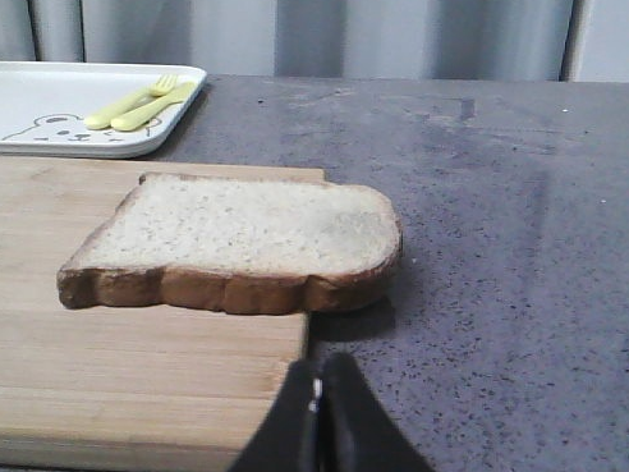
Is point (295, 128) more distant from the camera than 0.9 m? no
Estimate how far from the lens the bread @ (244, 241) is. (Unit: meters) 0.280 m
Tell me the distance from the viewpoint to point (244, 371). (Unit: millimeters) 226 mm
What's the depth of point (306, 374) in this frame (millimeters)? 105 mm
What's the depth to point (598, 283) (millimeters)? 316 mm
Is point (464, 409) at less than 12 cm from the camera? no
